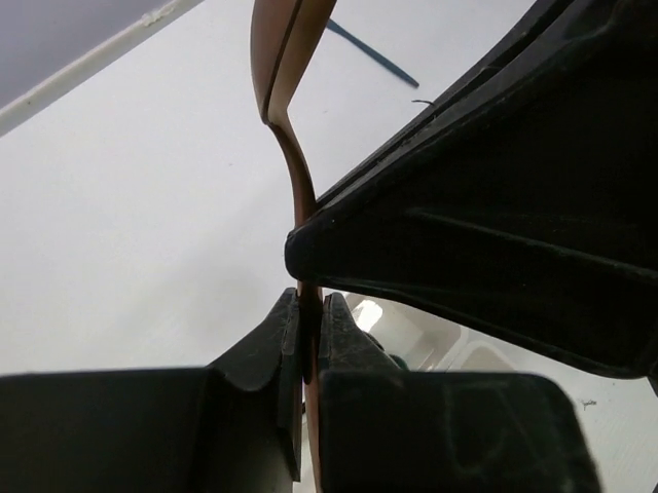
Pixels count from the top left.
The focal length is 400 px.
Say which is nearer to the lens: the spot at (x=522, y=127) or the spot at (x=587, y=404).
1. the spot at (x=587, y=404)
2. the spot at (x=522, y=127)
=> 2. the spot at (x=522, y=127)
distance camera the spot at (x=483, y=23)
1. 109.7 cm
2. 50.1 cm
3. 33.9 cm
4. 74.2 cm
=> 2. 50.1 cm
Give the depth of the spot at (x=77, y=33) relative to the camera.
1. 48.9 cm
2. 105.5 cm
=> 1. 48.9 cm
Find the depth of the spot at (x=351, y=117).
1. 155.3 cm
2. 45.1 cm
3. 288.4 cm
4. 83.7 cm
=> 2. 45.1 cm
dist the spot at (x=55, y=45) to the spot at (x=77, y=33)?
1. 5.9 cm
2. 3.1 cm
=> 2. 3.1 cm
Estimate the distance between the camera and the spot at (x=55, y=45).
1. 86.5 cm
2. 48.0 cm
=> 2. 48.0 cm
How far away from the viewer does the spot at (x=116, y=171) sit?
1. 60.2 cm
2. 42.7 cm
=> 2. 42.7 cm
